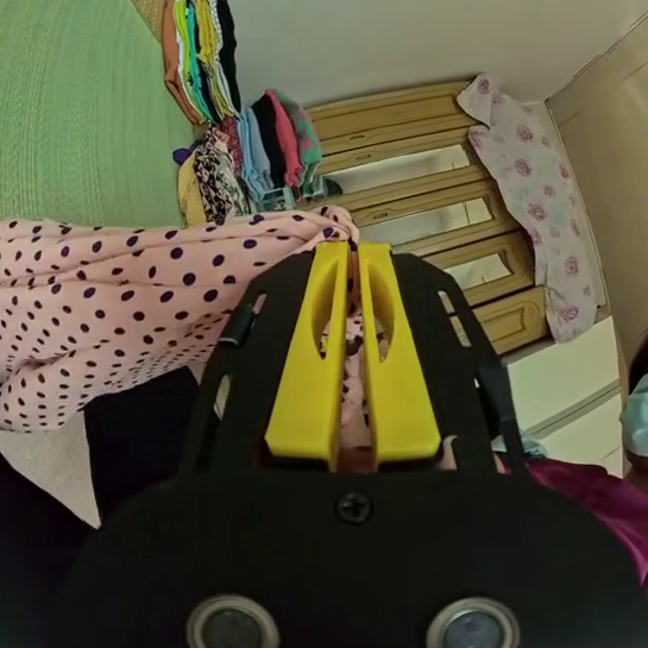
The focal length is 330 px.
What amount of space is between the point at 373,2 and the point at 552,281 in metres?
2.39

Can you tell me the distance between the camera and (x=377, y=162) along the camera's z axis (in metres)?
2.38

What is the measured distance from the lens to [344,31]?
1530 millimetres

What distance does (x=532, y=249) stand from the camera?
2317 mm

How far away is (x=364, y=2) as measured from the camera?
1294 mm

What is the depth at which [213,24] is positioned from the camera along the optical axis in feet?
3.14

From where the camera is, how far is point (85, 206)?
0.58m

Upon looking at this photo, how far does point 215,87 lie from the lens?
1.14 m

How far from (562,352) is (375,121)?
8.151 ft

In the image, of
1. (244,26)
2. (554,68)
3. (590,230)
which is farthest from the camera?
(590,230)

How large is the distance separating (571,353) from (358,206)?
218.4cm

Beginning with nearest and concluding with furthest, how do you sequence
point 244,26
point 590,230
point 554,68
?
point 244,26, point 554,68, point 590,230

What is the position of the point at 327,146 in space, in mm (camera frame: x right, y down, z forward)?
(9, -1363, 2346)

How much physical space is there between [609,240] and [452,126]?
2.19m

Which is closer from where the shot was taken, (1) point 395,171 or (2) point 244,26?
(2) point 244,26

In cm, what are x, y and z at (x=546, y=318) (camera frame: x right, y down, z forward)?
(184.3, 2.1, 241.6)

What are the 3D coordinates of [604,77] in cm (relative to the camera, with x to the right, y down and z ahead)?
(278.6, -229.6, 191.3)

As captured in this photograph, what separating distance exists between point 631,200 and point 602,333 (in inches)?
55.01

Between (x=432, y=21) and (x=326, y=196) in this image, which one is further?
(x=326, y=196)

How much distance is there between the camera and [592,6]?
1.18 meters

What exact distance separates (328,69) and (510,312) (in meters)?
2.33

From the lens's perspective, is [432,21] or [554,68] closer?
[432,21]

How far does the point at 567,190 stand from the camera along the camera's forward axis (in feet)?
7.35
